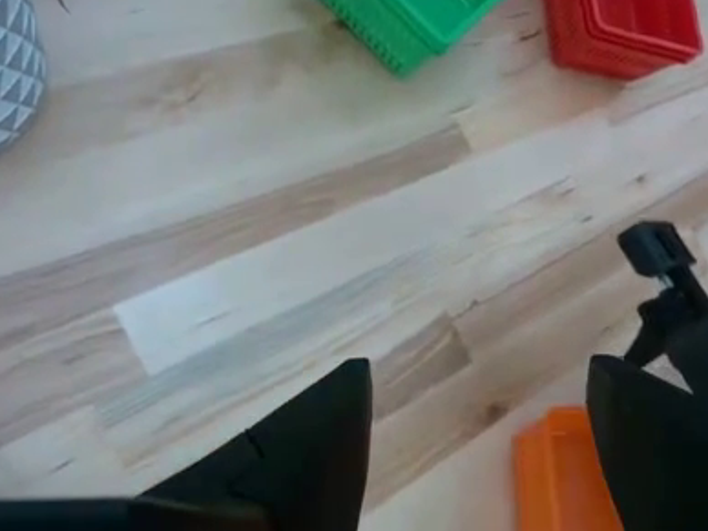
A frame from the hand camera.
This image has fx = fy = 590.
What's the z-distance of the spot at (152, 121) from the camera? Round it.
15 inches.
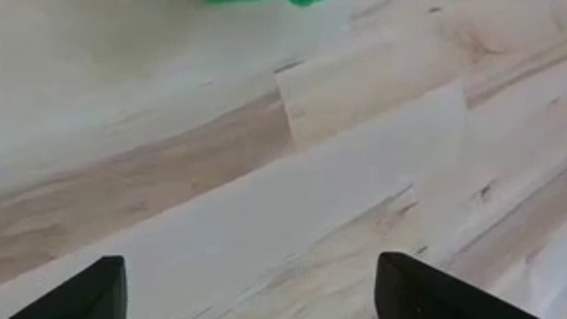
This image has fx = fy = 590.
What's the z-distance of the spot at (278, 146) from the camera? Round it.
11 inches.
